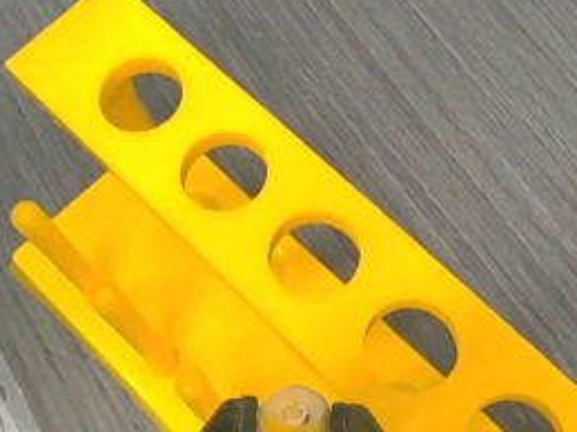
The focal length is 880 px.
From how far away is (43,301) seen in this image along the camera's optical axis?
30.2cm

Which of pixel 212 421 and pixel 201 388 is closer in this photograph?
pixel 212 421

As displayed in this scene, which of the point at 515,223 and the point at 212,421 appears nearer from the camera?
the point at 212,421

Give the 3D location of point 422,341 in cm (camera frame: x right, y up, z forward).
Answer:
(4.5, -4.2, 28.9)

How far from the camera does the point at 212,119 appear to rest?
0.226 metres

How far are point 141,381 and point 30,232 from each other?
2.74 inches

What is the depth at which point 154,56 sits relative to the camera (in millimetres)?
235

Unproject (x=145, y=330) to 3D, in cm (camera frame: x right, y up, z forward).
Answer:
(-4.2, -3.4, 25.5)

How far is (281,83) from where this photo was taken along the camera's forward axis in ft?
1.100

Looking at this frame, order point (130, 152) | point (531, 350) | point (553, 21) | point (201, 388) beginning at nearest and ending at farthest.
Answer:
point (531, 350) < point (130, 152) < point (201, 388) < point (553, 21)

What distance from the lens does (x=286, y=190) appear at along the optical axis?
217 millimetres

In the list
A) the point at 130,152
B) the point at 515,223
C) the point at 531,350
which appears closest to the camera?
the point at 531,350

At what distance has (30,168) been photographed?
330mm

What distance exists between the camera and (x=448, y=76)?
33.0 centimetres

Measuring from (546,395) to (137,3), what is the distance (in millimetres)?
146

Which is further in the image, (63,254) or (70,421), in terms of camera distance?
(70,421)

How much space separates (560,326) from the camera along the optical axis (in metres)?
0.289

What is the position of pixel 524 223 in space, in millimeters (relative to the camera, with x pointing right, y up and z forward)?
(82, -3, 304)

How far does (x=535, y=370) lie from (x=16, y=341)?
0.187 m

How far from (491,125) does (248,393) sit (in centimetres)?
13.2

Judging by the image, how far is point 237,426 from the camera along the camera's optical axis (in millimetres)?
125

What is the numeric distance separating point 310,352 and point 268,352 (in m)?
0.082

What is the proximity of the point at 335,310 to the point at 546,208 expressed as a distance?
0.133 meters
